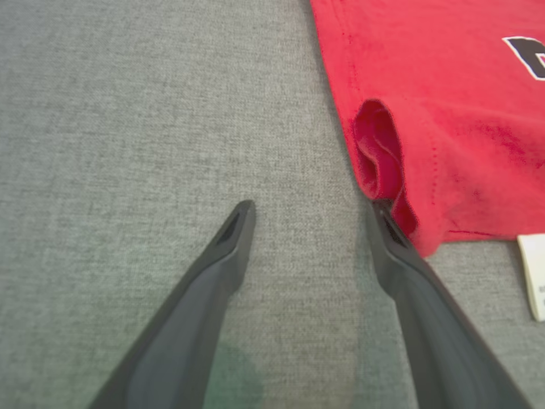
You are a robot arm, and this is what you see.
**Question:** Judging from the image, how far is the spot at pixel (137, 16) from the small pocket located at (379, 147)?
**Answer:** About 13.6 cm, straight-line.

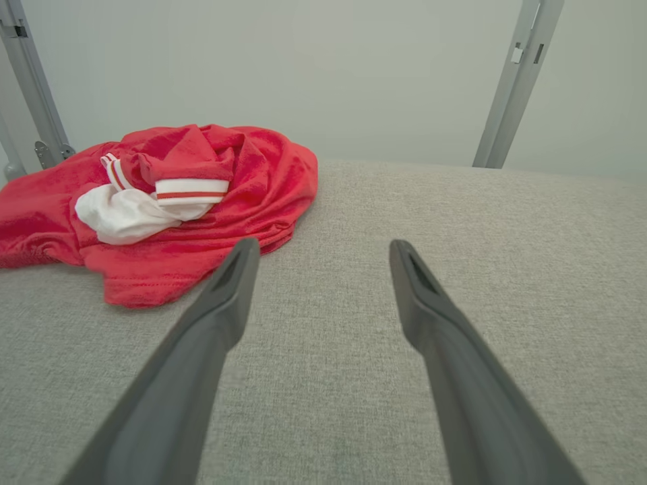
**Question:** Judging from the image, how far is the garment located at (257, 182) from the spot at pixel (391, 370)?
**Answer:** About 17.1 cm, straight-line.

